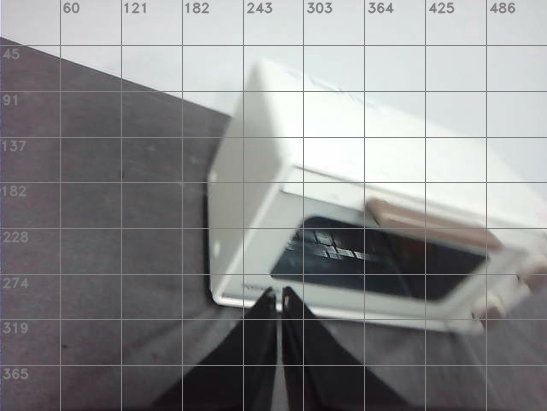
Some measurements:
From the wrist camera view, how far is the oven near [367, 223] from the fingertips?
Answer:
0.218 m from the fingertips.
